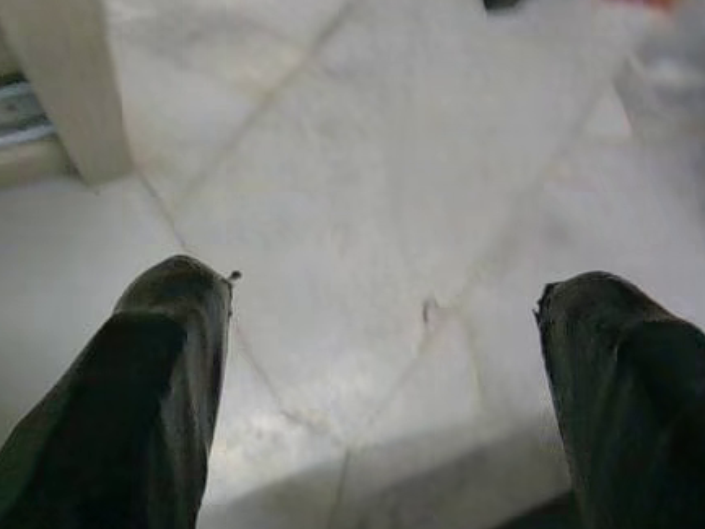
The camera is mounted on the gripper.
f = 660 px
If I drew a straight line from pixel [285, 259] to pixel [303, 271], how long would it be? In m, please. 0.022 m
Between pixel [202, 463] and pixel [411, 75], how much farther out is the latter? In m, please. 0.633 m
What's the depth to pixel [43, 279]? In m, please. 0.589 m
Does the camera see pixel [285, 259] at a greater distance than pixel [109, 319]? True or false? true
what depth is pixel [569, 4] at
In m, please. 0.787 m
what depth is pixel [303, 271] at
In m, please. 0.666 m
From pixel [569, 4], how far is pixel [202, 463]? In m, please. 0.826 m
